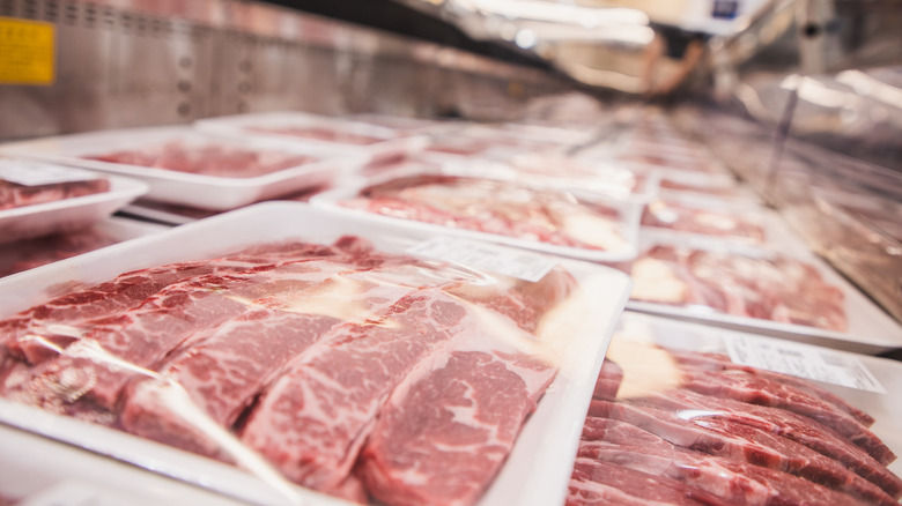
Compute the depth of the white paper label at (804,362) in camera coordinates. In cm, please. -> Roughly 41.4 centimeters.
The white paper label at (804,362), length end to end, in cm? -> 8.5 centimeters, roughly.
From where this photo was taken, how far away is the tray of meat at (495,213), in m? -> It's 0.517 meters away.
